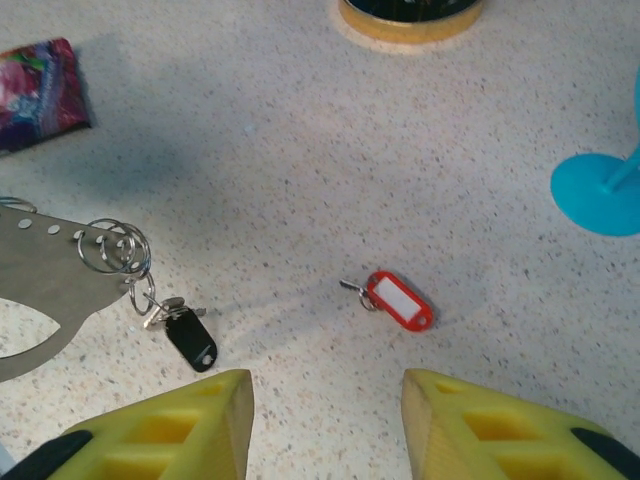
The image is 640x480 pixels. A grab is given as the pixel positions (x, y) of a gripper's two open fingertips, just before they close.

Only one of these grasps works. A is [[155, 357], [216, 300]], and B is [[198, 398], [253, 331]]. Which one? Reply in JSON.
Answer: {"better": "A", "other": "misses"}

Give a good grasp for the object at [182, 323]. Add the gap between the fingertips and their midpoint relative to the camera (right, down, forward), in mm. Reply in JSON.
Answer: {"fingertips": [[160, 356], [207, 301]], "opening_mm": 46, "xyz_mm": [-92, 56, 262]}

